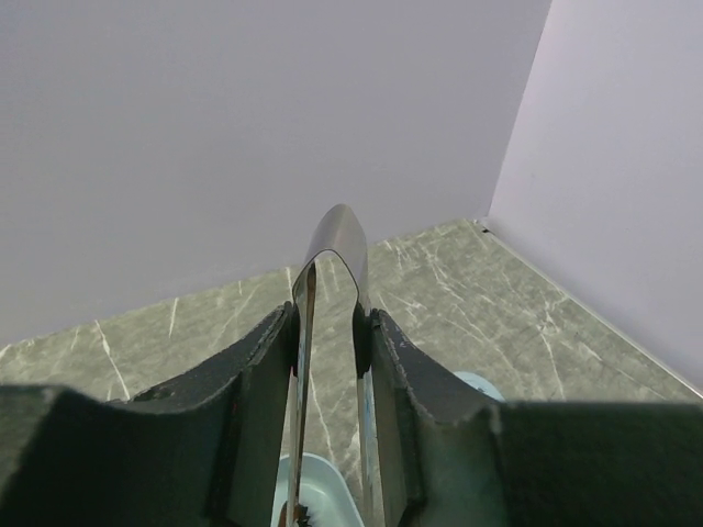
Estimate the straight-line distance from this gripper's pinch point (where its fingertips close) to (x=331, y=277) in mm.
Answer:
441

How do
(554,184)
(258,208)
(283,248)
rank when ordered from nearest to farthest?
(258,208) < (283,248) < (554,184)

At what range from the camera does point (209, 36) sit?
397 millimetres

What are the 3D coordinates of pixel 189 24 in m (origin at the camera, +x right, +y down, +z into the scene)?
(-0.145, -0.218, 0.384)

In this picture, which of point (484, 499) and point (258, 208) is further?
point (258, 208)

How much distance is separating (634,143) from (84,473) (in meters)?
0.622

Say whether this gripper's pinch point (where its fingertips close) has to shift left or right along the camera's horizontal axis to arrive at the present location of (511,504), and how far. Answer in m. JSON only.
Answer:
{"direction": "right", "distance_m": 0.018}

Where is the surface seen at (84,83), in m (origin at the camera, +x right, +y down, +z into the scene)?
(-0.233, -0.160, 0.373)

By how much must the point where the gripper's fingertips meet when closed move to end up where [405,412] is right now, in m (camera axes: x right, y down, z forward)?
(0.015, 0.006, -0.081)

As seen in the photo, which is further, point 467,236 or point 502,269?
point 467,236

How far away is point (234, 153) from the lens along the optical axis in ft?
1.557

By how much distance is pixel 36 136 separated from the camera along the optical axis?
379 mm

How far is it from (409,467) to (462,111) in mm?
606

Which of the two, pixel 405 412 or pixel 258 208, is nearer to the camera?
pixel 405 412

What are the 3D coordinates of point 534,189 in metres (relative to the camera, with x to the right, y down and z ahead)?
(0.284, -0.119, 0.659)

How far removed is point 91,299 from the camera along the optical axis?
48.7 centimetres

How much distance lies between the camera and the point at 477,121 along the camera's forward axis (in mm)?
620

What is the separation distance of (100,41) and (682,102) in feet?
1.902

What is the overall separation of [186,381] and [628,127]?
1.960 ft

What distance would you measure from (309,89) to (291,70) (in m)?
0.029

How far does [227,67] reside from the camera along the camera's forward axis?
0.420 metres

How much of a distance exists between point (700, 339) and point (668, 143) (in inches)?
9.19

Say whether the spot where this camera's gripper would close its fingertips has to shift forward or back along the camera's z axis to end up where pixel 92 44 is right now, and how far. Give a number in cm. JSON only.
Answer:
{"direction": "forward", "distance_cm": 21.0}

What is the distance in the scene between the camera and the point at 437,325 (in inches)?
20.90

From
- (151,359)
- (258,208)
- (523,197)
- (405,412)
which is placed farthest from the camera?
(523,197)

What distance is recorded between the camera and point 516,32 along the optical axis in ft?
1.836

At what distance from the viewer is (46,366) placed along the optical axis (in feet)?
1.461
